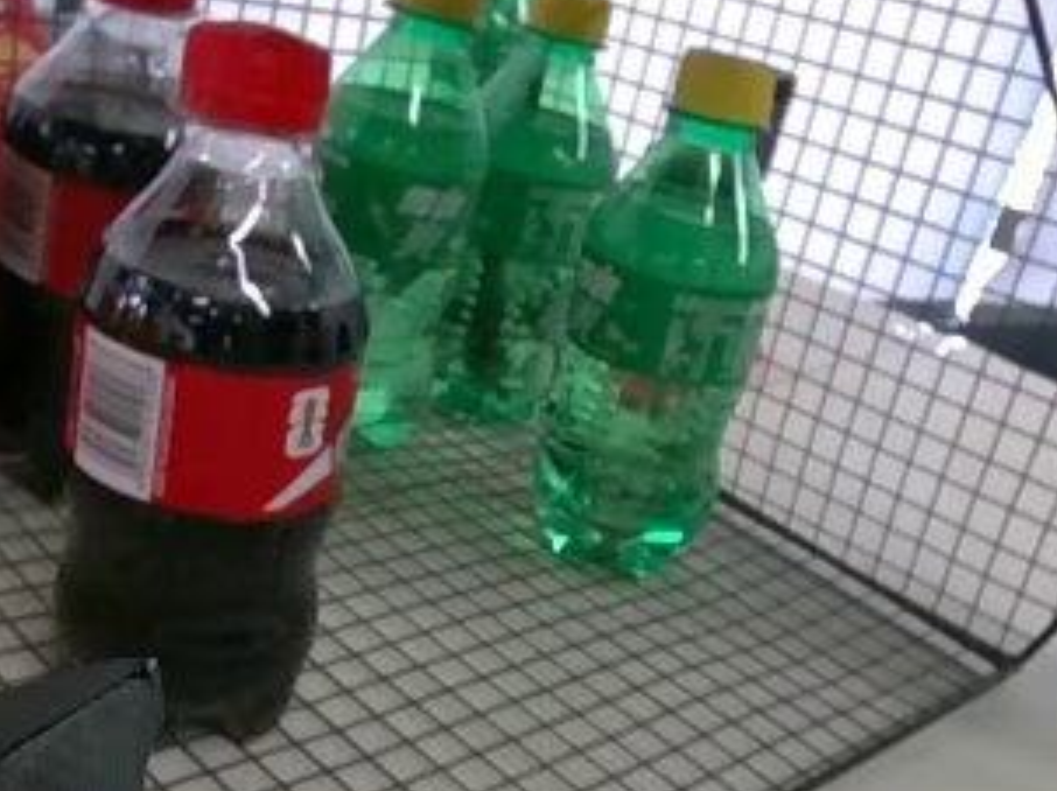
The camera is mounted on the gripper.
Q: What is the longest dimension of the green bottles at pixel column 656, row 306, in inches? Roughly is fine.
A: 6 inches
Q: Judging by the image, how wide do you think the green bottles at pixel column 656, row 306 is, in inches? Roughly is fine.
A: 2 inches
